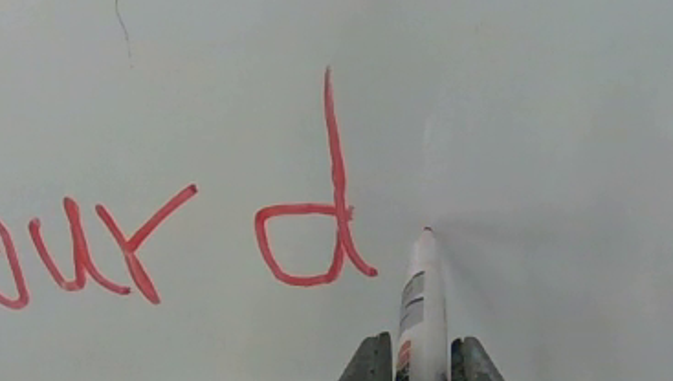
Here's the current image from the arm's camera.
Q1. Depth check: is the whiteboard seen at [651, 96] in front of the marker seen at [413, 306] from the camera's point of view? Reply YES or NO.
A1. NO

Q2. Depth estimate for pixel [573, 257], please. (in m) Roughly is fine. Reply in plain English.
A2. Pixel [573, 257] sits about 0.23m away.

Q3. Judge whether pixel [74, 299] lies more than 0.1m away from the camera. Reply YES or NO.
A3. YES

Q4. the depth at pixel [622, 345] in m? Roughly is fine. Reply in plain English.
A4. Maybe 0.24m.

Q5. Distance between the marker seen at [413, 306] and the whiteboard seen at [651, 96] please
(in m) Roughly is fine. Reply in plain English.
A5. Straight line: 0.09m.

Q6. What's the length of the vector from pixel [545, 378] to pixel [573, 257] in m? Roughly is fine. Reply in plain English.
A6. Straight line: 0.04m.

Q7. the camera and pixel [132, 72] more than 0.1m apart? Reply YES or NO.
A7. YES

